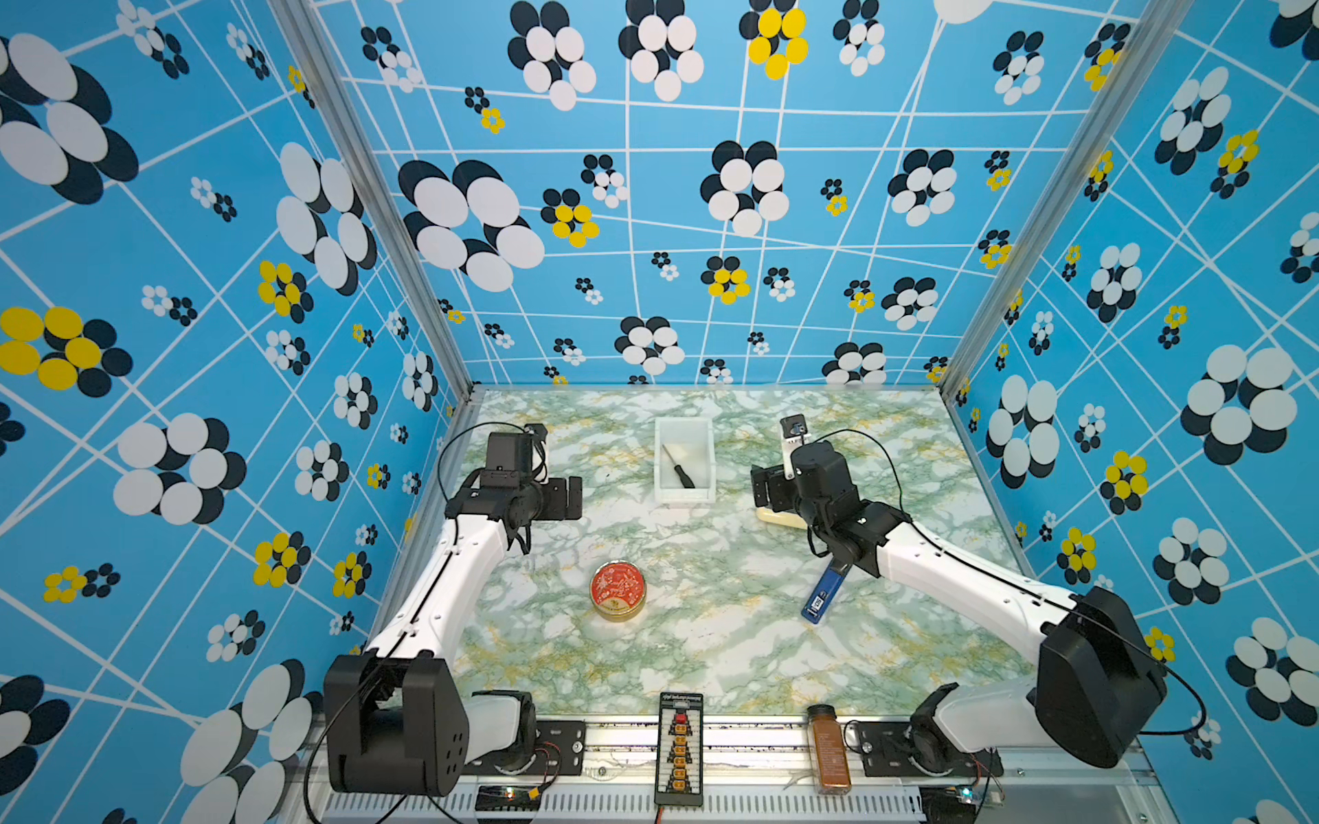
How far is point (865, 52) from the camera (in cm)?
75.3
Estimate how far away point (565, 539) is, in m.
0.974
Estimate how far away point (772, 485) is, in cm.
75.8
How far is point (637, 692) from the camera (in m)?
0.803
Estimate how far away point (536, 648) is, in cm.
85.1
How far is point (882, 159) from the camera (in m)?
0.865
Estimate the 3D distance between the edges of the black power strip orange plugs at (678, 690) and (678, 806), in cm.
14.4
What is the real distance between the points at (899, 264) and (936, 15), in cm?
39.5
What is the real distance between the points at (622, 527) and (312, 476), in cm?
51.4
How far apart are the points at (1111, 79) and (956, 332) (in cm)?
48.5
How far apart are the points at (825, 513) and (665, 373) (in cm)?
67.3
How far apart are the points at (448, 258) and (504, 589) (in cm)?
64.8
